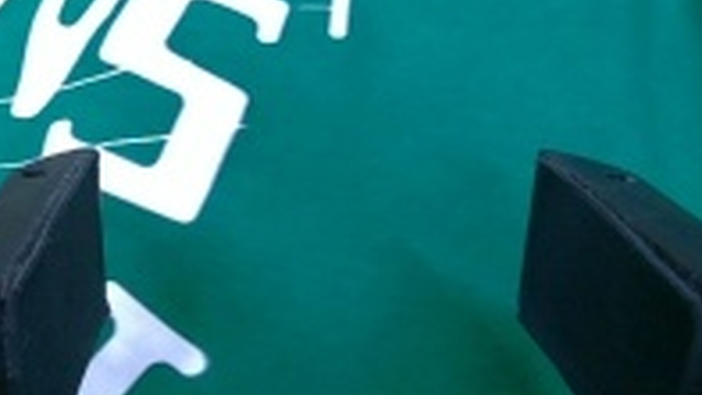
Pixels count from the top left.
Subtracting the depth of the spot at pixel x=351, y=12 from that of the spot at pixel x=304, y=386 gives -2.7 cm.
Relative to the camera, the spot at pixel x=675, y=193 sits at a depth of 13.1 cm.
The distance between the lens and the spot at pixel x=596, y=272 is 8.3 cm.
